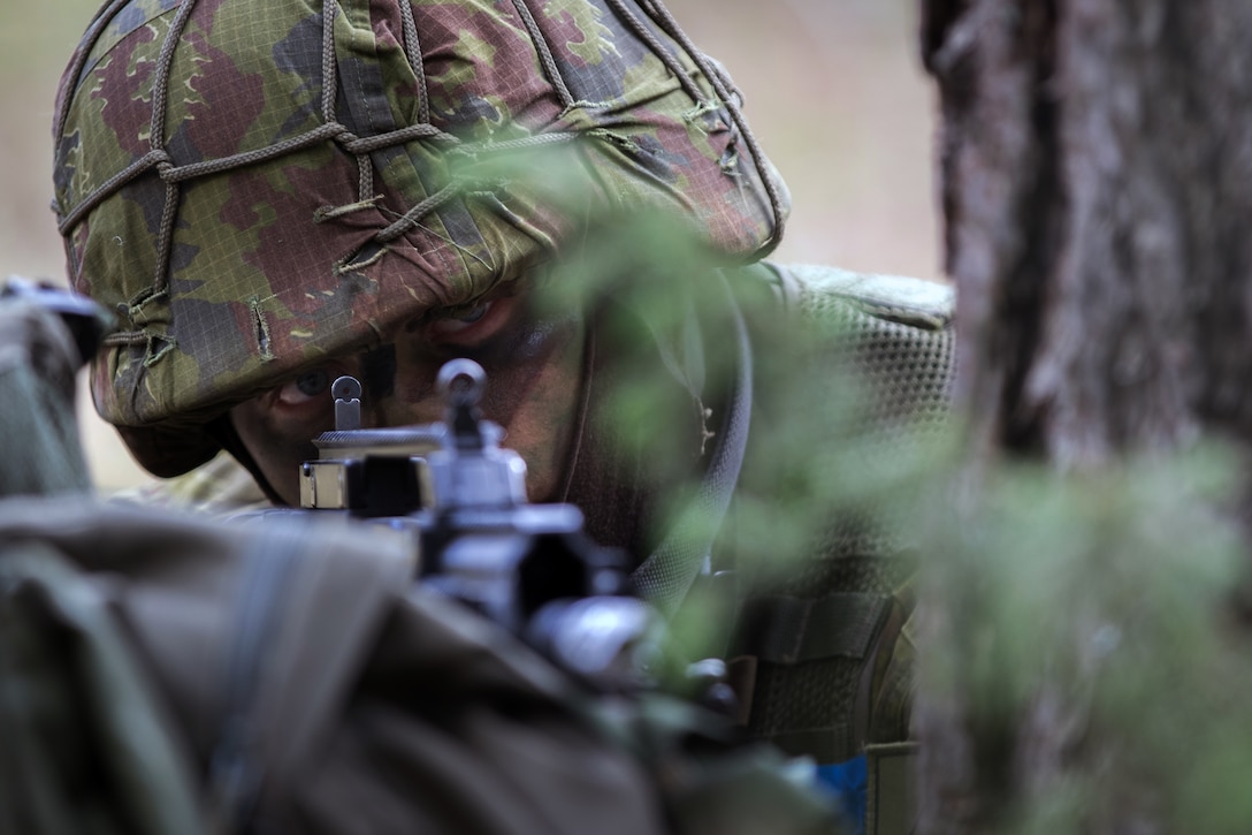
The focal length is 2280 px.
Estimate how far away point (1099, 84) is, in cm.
80.2
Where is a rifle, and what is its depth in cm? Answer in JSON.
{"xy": [485, 532], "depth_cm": 87.0}
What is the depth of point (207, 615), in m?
0.79
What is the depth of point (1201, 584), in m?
0.79
